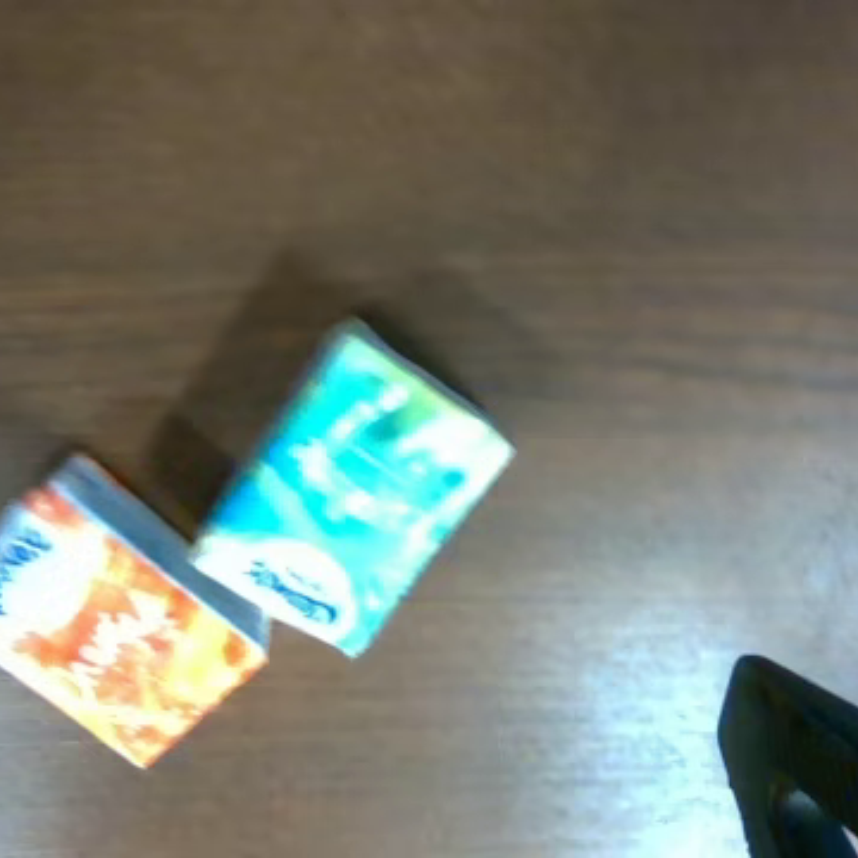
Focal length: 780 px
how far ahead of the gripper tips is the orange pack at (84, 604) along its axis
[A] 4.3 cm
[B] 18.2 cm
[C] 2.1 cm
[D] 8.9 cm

D

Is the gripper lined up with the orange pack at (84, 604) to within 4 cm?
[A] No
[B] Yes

A

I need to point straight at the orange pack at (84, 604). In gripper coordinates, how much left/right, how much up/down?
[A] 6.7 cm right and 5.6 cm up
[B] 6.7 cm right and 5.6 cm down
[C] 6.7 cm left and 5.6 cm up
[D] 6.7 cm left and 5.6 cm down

D

